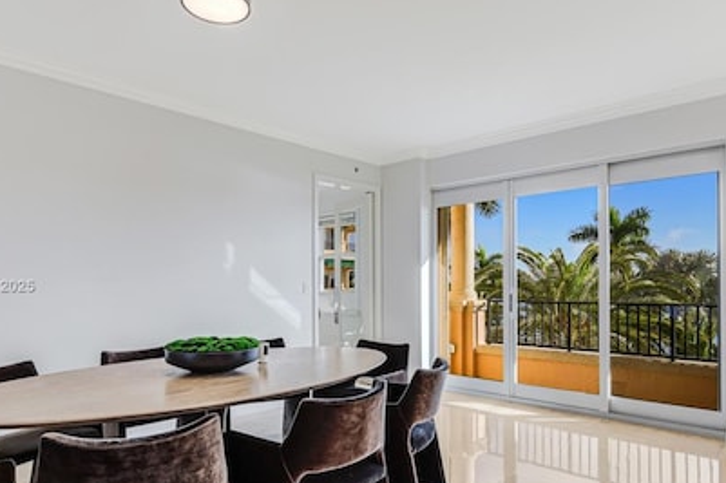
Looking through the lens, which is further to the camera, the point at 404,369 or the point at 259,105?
the point at 259,105

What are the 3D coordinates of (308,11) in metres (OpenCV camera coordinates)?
(-0.29, -1.23, 2.74)

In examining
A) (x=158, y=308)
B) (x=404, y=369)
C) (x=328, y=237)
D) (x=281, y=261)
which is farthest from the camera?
(x=328, y=237)

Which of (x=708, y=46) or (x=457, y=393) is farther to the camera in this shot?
(x=457, y=393)

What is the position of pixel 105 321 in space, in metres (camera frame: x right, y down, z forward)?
(-1.88, 0.60, 3.54)

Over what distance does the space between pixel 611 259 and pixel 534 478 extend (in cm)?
228

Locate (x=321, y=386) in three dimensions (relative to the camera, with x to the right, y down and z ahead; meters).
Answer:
(-0.18, 0.64, 2.05)

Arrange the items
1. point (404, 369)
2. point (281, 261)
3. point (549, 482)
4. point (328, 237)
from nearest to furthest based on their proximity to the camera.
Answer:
point (549, 482) → point (404, 369) → point (281, 261) → point (328, 237)

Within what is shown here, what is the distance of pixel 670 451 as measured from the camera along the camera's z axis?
3.20 meters

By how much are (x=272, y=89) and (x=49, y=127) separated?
5.05 feet

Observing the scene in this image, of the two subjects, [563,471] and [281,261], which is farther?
[281,261]

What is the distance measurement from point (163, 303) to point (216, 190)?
108 centimetres

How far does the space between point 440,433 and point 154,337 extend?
240 cm

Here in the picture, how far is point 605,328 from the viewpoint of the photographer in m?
4.17

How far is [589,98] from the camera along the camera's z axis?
395 cm

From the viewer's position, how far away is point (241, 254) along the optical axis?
443 centimetres

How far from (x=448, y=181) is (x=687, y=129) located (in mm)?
2261

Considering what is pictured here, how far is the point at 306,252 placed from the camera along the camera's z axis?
4926 millimetres

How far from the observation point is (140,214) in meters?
3.80

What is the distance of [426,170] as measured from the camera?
5534 mm

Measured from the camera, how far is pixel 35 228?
3.30 m

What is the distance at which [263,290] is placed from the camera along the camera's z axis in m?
4.55

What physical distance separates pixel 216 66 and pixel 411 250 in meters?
2.85
